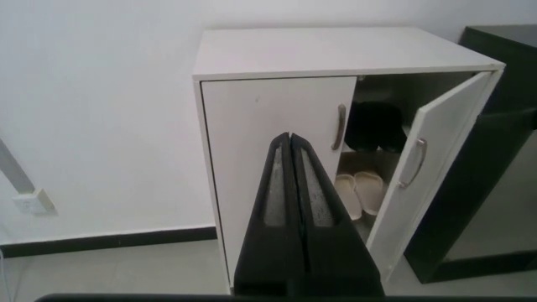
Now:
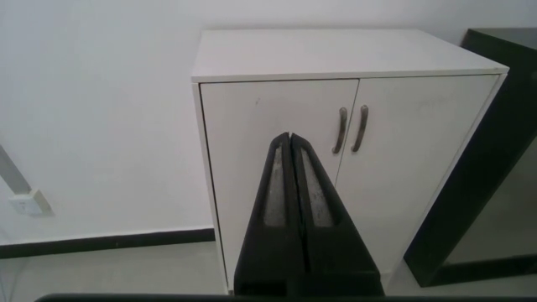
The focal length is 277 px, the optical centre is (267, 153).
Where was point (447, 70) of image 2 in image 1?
[444, 68]
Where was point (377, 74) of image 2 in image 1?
[375, 71]
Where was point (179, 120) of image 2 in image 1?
[180, 119]
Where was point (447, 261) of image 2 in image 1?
[447, 257]
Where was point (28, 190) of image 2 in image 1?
[32, 190]
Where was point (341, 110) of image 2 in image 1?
[340, 107]
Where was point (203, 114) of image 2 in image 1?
[204, 112]
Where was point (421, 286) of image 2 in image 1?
[422, 282]
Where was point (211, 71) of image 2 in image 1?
[212, 70]
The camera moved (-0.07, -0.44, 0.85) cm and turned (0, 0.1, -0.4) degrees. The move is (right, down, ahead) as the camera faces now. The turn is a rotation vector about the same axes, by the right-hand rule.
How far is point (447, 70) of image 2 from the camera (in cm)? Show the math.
Same point in image 1: (444, 68)
Lens distortion: small
Without the rotation = (444, 68) rotated by (0, -0.1, 0.4) degrees = (444, 69)
Disparity in x = 444 − 447 = -3 px, too small to triangulate
Depth ≈ 45.3 cm
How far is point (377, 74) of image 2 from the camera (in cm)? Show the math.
Same point in image 1: (375, 71)
Lens distortion: small
Without the rotation = (375, 71) rotated by (0, -0.1, 0.4) degrees = (375, 72)
Disparity in x = 375 − 377 = -2 px, too small to triangulate
Depth ≈ 43.7 cm
